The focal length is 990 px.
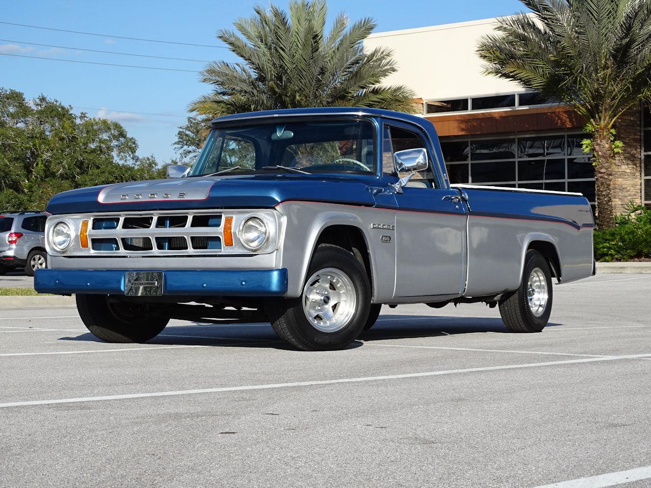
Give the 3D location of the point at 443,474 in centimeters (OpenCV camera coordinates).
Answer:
(49, 96, 412)

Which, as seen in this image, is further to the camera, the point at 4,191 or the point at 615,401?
the point at 4,191

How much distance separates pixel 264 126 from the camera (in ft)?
30.1

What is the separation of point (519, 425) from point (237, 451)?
154 cm

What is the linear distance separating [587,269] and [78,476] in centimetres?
871

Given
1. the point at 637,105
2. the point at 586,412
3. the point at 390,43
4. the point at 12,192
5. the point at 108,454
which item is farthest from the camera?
the point at 12,192

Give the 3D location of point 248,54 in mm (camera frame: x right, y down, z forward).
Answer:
(-2385, -5919, 30828)

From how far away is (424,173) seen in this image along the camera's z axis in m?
9.45

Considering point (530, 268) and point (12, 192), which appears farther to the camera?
point (12, 192)

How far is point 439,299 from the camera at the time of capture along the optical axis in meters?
9.20

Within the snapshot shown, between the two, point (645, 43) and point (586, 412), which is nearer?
point (586, 412)

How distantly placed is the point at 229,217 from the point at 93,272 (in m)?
1.34

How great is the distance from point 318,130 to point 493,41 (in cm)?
2172

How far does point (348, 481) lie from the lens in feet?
13.1

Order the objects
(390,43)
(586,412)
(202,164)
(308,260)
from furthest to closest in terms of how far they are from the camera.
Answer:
(390,43) → (202,164) → (308,260) → (586,412)

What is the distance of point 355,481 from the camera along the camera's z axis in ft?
13.1

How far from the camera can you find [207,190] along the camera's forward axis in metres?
7.57

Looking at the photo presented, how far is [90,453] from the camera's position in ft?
14.5

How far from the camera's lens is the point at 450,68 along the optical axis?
38.5m

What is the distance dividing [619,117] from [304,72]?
1143cm

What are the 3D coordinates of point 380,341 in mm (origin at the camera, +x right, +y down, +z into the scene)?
(523, 929, 9383)

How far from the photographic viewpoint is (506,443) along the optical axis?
4.71 m

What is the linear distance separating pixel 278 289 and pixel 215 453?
9.77 ft
